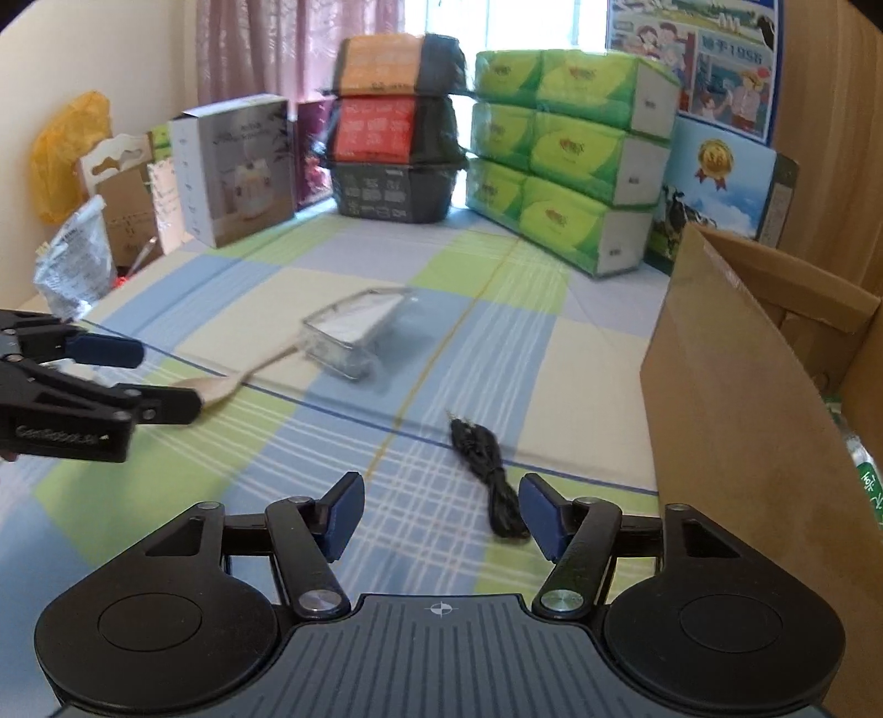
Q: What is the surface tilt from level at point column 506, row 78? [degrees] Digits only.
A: 88
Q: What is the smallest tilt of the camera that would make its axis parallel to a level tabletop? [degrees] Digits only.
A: 38
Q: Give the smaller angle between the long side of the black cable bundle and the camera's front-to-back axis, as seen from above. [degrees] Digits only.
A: 21
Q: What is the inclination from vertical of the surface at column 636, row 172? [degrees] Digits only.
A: 0
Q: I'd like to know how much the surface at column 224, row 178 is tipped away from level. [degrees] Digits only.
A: 89
